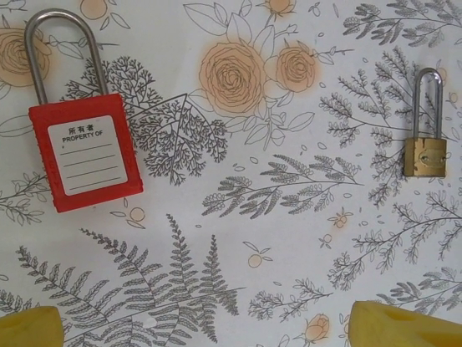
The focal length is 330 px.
Is the brass padlock @ <425, 154> too far for the gripper's fingertips, given they can travel 0.3 meters at most?
no
Is the straight-line distance from the robot's fingertips to the red padlock @ <83, 138> more than 0.2 meters?
no
